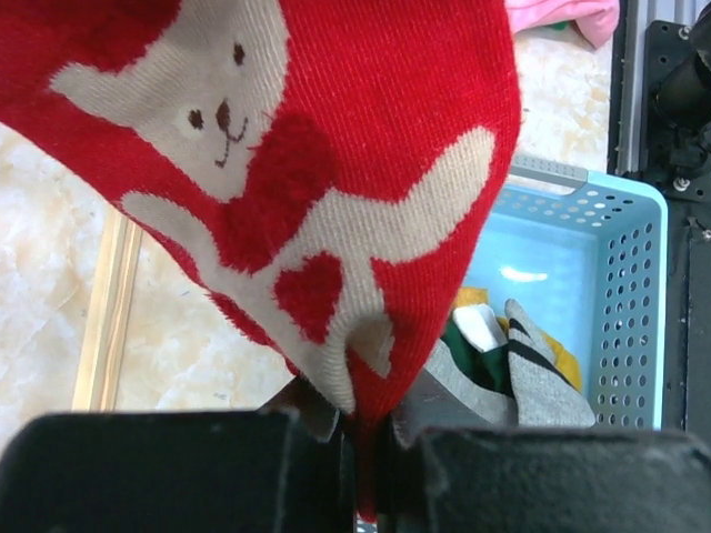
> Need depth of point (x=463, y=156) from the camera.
6.2 cm
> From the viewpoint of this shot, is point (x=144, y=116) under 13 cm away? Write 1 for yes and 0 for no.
1
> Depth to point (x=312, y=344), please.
7.6 cm
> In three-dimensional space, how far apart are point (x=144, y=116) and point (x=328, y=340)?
4.5 cm
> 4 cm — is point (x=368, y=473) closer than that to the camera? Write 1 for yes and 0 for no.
0
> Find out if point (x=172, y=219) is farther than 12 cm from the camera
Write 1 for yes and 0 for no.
0
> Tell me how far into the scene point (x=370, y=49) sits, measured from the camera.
5.8 cm
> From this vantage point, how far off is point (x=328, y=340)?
7.3 cm
